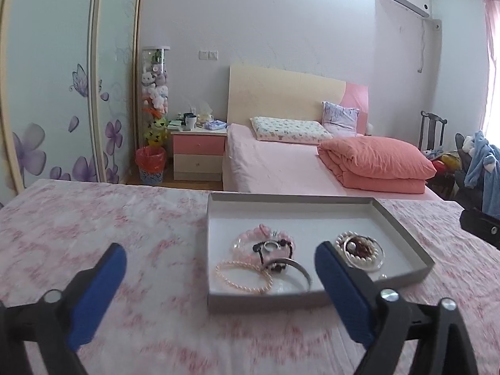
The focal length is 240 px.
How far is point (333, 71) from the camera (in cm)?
211.5
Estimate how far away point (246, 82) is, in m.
2.10
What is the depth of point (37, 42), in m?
0.70
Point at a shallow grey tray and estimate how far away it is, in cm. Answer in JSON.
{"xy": [313, 221], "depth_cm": 39.3}
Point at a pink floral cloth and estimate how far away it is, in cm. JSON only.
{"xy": [172, 367], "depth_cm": 16.7}
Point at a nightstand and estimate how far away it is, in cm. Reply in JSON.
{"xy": [198, 149], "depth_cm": 204.3}
